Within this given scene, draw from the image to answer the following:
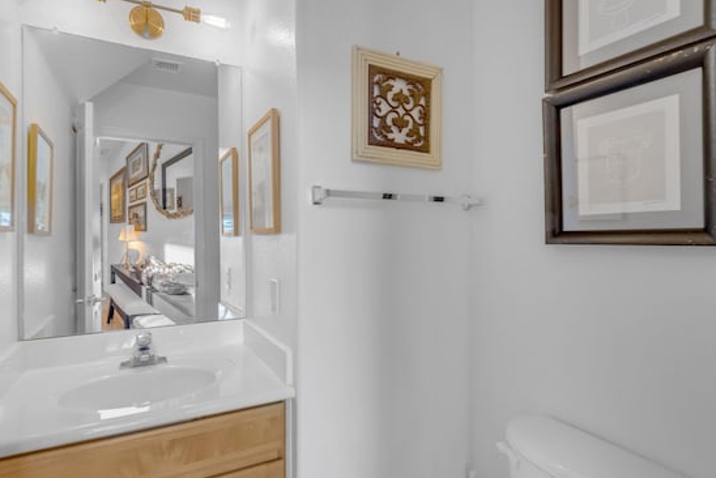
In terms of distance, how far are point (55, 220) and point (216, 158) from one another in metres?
0.64

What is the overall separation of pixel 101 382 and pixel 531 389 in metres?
1.38

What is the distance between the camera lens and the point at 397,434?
1.35 metres

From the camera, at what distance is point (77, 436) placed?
0.94 meters

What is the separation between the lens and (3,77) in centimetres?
121

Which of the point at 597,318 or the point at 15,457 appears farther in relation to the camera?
the point at 597,318

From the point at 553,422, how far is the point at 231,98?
1.67 metres

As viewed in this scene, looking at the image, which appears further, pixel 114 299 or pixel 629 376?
pixel 114 299

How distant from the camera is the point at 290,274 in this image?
1.26m

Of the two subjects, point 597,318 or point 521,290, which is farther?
point 521,290

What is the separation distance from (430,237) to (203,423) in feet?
3.00

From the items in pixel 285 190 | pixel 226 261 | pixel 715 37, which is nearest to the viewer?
pixel 715 37

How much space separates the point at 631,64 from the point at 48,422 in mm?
1684

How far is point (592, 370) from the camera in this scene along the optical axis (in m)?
1.13

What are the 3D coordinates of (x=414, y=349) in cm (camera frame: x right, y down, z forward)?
(19, 38, 139)

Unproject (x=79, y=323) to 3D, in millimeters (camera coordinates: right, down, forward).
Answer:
(-1028, 310, 1451)

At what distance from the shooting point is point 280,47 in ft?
4.44

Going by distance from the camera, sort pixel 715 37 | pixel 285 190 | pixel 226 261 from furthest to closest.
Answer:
pixel 226 261
pixel 285 190
pixel 715 37

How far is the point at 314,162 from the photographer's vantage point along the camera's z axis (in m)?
1.23

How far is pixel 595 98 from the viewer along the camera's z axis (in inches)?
44.0

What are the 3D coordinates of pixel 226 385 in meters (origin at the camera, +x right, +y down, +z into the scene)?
(-0.41, 0.45, 1.23)

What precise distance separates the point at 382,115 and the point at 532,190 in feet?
1.74

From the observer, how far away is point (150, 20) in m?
1.56
